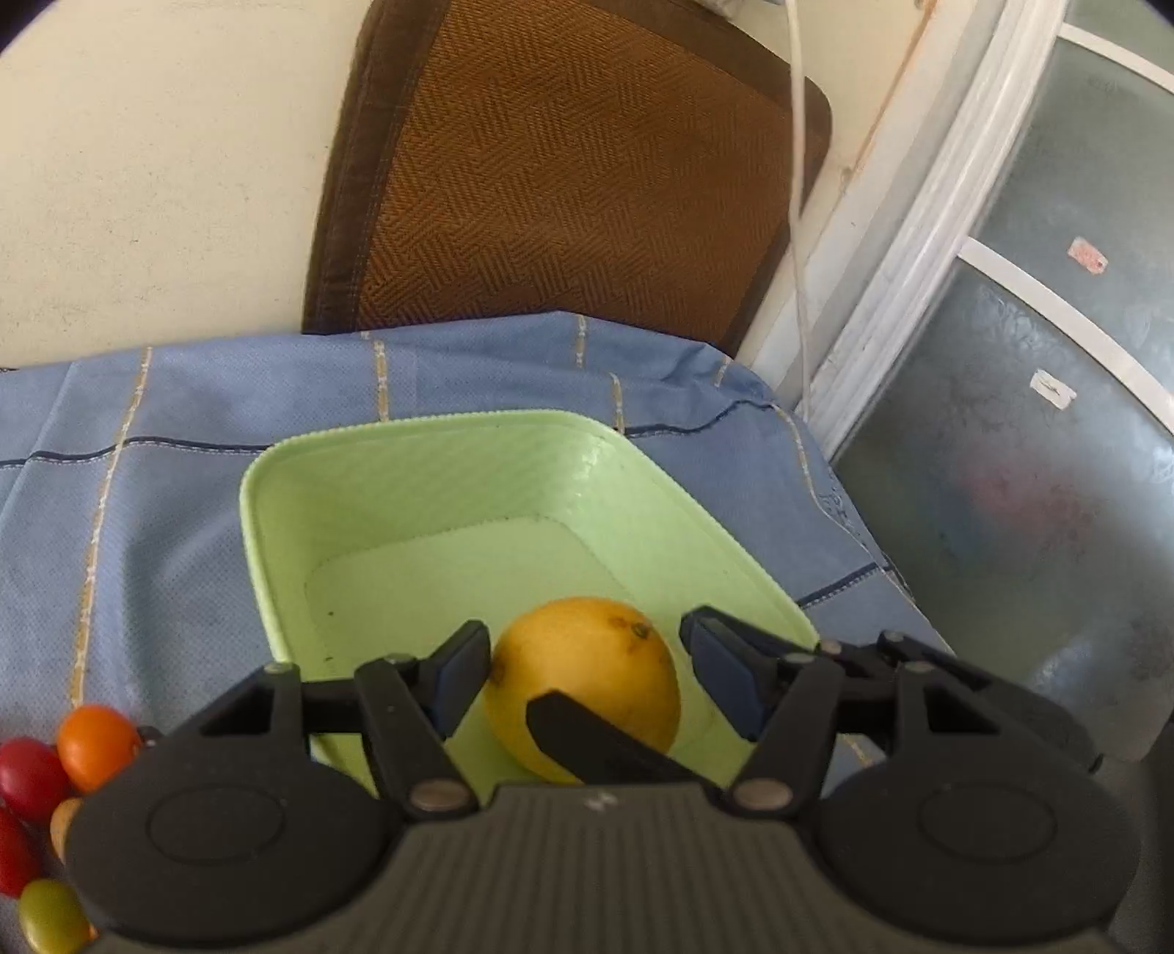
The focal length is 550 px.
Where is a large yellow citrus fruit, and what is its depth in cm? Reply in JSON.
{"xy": [588, 676], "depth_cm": 14.8}
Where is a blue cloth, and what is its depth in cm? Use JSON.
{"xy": [147, 454], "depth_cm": 20.5}
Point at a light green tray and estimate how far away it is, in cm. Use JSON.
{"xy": [410, 469], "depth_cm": 22.3}
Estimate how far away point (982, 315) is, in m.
0.372
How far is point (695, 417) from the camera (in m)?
0.430
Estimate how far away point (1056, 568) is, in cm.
34.2
